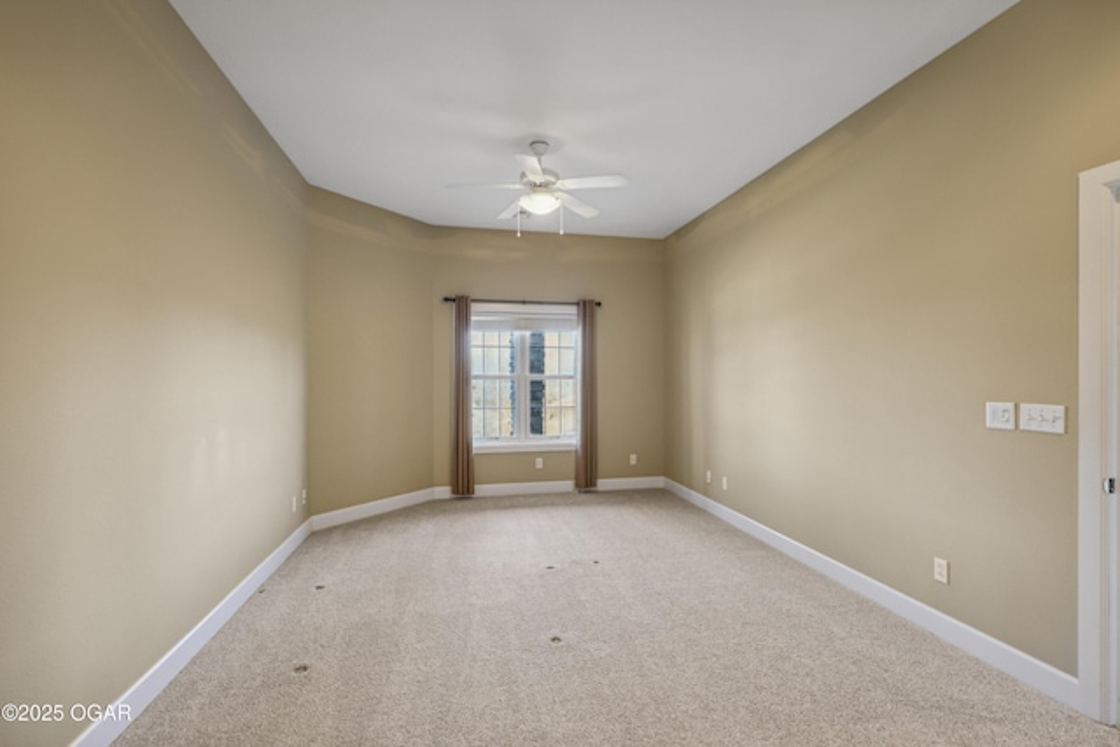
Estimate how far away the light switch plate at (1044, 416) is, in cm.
216.2
